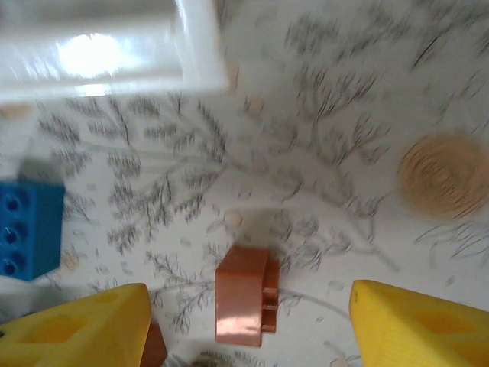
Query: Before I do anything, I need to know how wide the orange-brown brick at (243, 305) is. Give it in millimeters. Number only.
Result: 26
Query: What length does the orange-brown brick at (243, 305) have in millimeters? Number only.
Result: 42
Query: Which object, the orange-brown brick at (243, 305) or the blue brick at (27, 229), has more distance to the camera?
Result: blue brick
